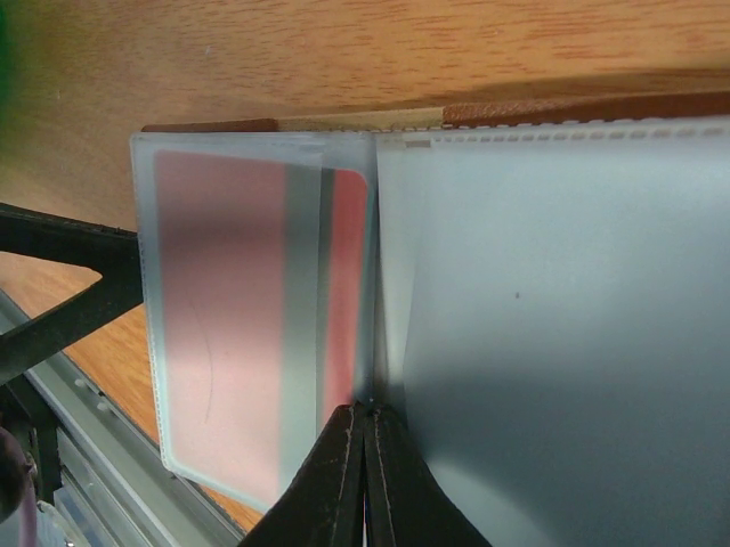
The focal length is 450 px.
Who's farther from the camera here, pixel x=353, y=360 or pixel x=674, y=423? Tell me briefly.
Out of pixel x=353, y=360 and pixel x=674, y=423, the one further from the camera is pixel x=353, y=360.

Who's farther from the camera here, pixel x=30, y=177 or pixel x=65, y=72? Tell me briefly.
Out of pixel x=30, y=177 and pixel x=65, y=72, the one further from the camera is pixel x=30, y=177.

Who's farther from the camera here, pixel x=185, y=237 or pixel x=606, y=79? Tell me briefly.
Out of pixel x=185, y=237 and pixel x=606, y=79, the one further from the camera is pixel x=185, y=237.

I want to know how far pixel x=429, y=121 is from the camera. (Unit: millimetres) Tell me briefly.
Pixel x=429, y=121 lies at roughly 79 mm from the camera.

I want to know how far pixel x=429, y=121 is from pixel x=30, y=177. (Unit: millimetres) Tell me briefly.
Measured in 3D, the distance from pixel x=429, y=121 to pixel x=30, y=177 is 223 mm.

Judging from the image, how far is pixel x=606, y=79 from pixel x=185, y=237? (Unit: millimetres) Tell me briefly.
The distance from pixel x=606, y=79 to pixel x=185, y=237 is 88 mm.

